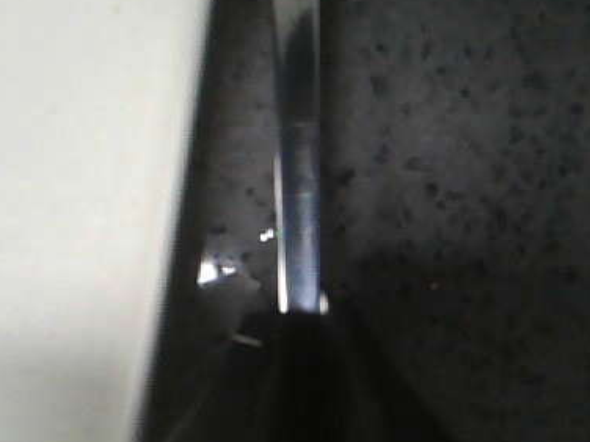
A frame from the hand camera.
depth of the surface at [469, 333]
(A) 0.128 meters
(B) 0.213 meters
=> (A) 0.128 meters
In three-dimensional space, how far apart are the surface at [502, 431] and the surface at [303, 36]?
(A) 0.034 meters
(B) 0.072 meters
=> (B) 0.072 meters
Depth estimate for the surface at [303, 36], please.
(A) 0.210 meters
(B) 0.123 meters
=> (B) 0.123 meters
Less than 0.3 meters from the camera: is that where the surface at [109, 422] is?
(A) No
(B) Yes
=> (B) Yes
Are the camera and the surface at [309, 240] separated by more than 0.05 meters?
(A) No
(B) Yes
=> (B) Yes
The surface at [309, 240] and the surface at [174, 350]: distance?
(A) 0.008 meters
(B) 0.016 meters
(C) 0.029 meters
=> (C) 0.029 meters
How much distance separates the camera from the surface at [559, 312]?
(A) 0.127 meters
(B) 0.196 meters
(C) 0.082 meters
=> (A) 0.127 meters
